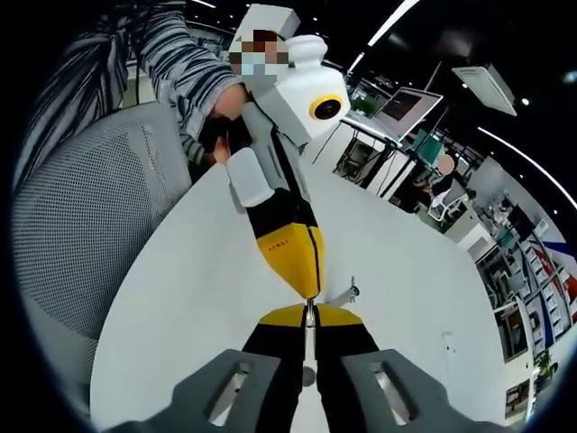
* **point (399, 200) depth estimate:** 2.20 m
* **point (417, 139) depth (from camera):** 1.47 m
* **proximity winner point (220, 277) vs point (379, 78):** point (220, 277)
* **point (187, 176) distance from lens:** 0.29 m
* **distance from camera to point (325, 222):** 0.38 m
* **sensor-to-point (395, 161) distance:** 1.82 m
